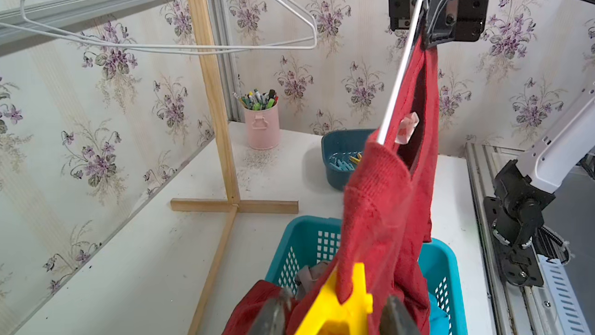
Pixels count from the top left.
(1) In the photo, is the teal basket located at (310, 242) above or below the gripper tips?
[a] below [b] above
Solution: b
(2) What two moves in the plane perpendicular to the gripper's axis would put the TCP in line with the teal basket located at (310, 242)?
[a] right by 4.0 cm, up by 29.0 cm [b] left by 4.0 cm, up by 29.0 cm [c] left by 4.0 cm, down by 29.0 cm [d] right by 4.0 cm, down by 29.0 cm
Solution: c
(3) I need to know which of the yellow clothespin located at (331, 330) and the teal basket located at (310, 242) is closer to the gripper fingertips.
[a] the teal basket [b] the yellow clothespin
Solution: b
